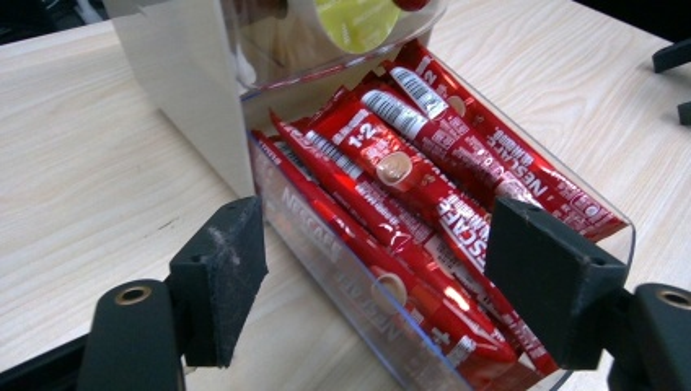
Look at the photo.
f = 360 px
The point at (602, 101) and the sachets at (408, 181): which is further from the camera? -> point at (602, 101)
Please give distance of the sachets at (408, 181) from the point at (307, 118). Answer in millimetres. Digits only. -> 62
Report the depth value at the point at (341, 250). Answer in millimetres. Digits only. -> 141
Who is nearer to the camera, the point at (211, 39) or the point at (439, 225)? -> point at (211, 39)
Give me the range from the camera to the point at (308, 284). Answer in millimetres. Digits only. -> 198
Camera-to-point at (307, 118) range (millimetres)? Digits only. -> 177
the depth at the point at (421, 166) (millimetres)? Digits only. -> 154
